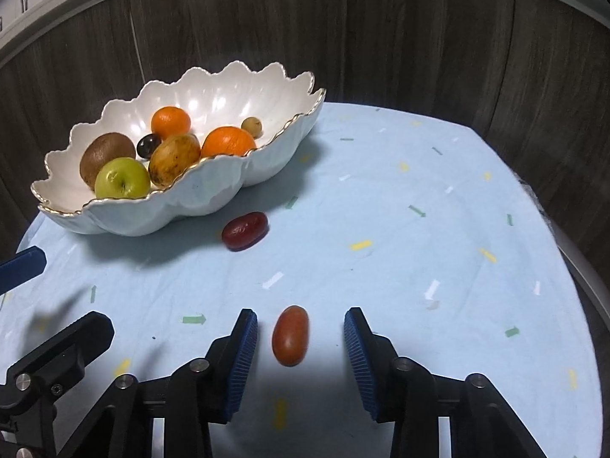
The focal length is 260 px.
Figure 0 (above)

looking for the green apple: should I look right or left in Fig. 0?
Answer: left
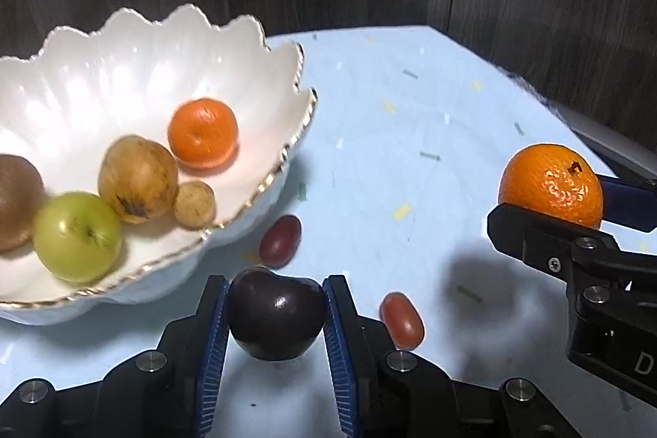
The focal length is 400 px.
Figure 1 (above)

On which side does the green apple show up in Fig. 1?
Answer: left
